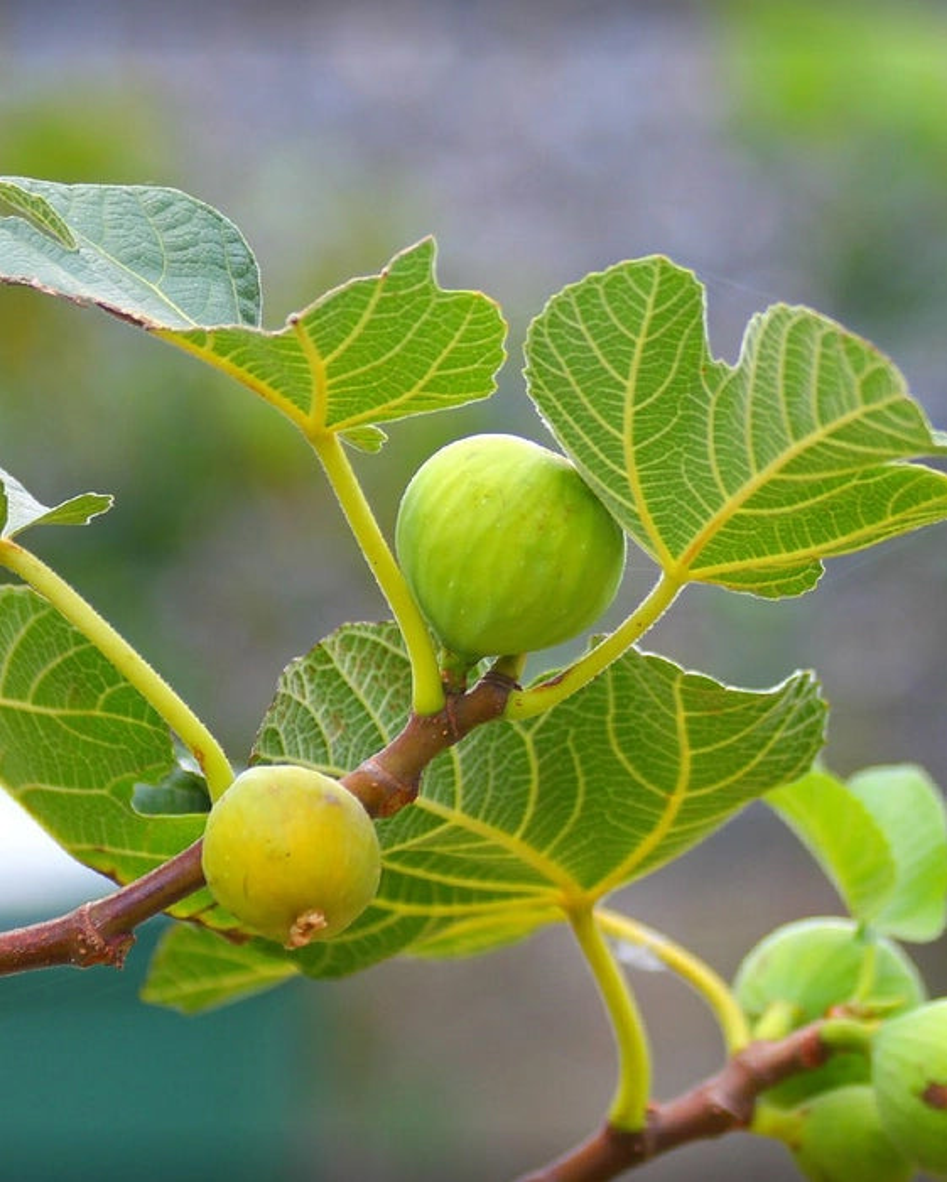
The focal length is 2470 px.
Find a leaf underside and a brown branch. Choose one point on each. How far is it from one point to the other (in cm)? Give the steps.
Leaf underside: at (534, 792), depth ≈ 50.5 cm
Brown branch: at (691, 1113), depth ≈ 54.5 cm
Gap in the image plane ≈ 8.2 cm
Depth gap = 54.5 - 50.5 = 4.0 cm
Total distance = √(gap in the image plane² + depth gap²) = √(8.2² + 4.0²) = 9.1 cm
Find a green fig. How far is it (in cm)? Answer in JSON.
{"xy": [507, 547], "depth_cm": 43.2}
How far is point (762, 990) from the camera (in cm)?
58.6
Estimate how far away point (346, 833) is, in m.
0.407
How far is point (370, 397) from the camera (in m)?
0.430
